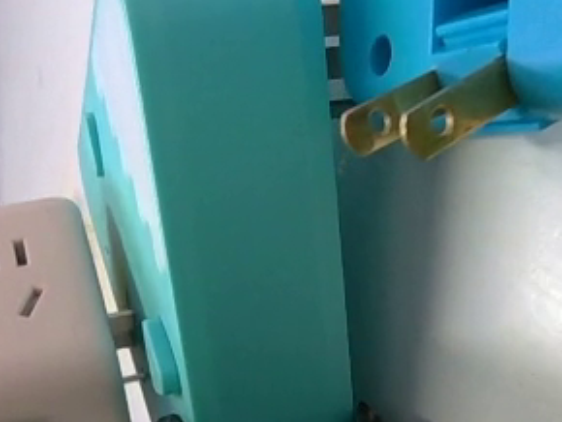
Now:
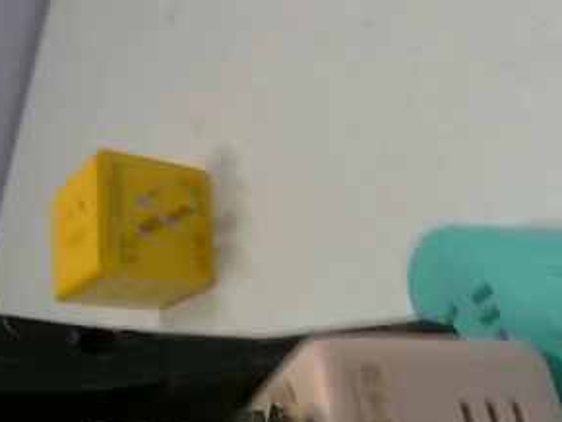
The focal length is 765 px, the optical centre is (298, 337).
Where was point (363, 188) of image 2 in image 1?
hidden
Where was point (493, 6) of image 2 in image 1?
hidden
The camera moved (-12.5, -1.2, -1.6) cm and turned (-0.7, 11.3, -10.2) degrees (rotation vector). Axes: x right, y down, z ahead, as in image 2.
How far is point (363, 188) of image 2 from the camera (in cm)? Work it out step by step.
Match in image 1: hidden, so can't triangulate
Depth by eye ~ 27.8 cm
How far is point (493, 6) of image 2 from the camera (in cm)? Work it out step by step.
Match in image 1: hidden, so can't triangulate
Depth by eye ~ 23.6 cm
